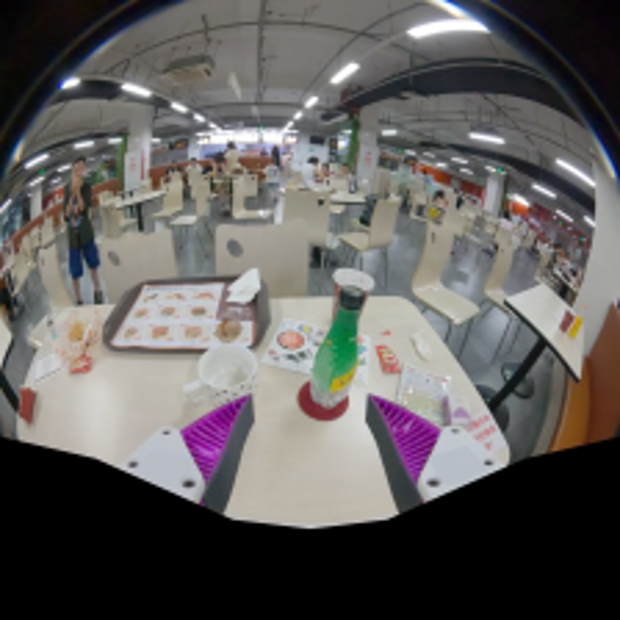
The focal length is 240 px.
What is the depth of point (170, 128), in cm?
501.2
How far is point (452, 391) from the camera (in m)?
0.424
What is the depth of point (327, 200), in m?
1.622
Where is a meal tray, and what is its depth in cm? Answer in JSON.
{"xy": [258, 305], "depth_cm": 55.5}
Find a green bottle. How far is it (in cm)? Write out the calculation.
Position in the image: (333, 369)
Opposite edges: (322, 343), (354, 352)
Apparent span = √((354 - 322)² + (352 - 343)²) = 33 px
True span ≈ 4.1 cm
Distance from the camera = focal length · true span / apparent span = 240 · 4.1 / 33 = 29.8 cm
